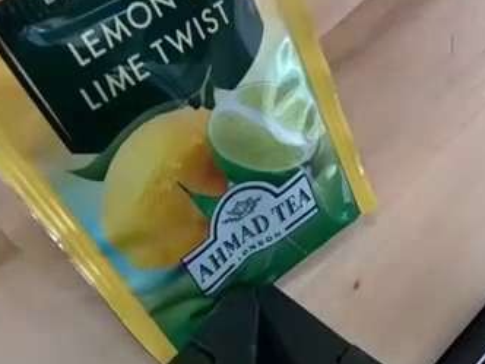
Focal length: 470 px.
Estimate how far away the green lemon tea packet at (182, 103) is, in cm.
7.9
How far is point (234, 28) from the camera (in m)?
0.08
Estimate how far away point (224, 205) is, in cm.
8.4
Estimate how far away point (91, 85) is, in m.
0.07
